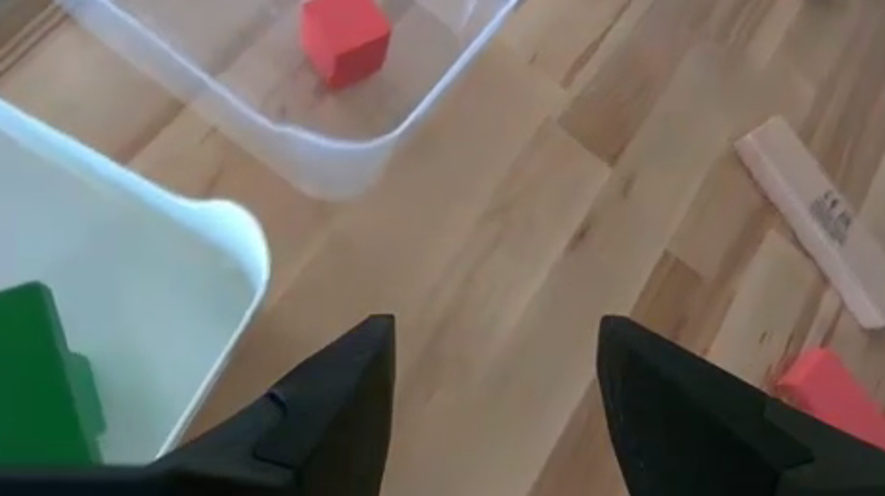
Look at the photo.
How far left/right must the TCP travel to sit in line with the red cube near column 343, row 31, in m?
Left: 0.058 m.
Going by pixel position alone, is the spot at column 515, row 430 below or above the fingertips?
Below.
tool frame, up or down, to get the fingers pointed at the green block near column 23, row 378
Down.
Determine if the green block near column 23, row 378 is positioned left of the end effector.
Yep.
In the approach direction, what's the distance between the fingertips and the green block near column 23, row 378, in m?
0.074 m.
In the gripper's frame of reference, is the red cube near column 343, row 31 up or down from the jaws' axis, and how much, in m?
Up: 0.048 m.
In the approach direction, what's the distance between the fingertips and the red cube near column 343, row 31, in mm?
192 mm.
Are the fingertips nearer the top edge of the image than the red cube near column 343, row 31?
Nope.
